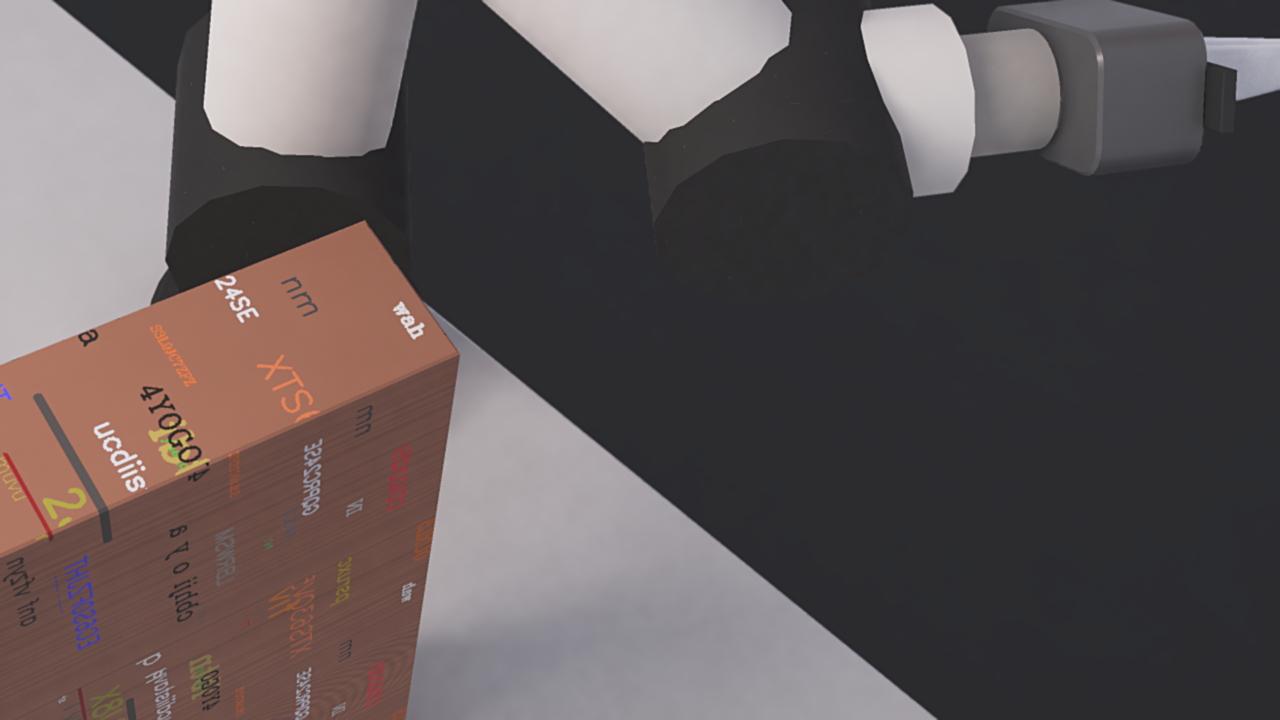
(1) Point (17,350) vs point (728,242), which is nearer the lens?
[A] point (728,242) [B] point (17,350)
Solution: A
(2) So how far is point (728,242) from point (308,293)?
[A] 4.0 inches [B] 15.0 inches [C] 7.8 inches
Solution: C
(3) Tell me the distance from the viewpoint to point (308,293).
[A] 34.7 inches [B] 21.0 inches
Solution: B
(4) Estimate how far from the lens point (936,645) is.
[A] 52.3 inches [B] 74.7 inches [C] 106.7 inches
Solution: B
(5) What is the depth value of point (617,299)?
[A] 52.2 inches [B] 82.1 inches [C] 129.2 inches [D] 33.1 inches
Solution: B
(6) Estimate, in the real 3D scene, the distance from point (8,30) to point (936,645).
[A] 24.7 inches [B] 48.0 inches
Solution: B
(7) What depth does the camera see point (8,30) at?
[A] 38.1 inches [B] 56.9 inches
Solution: A
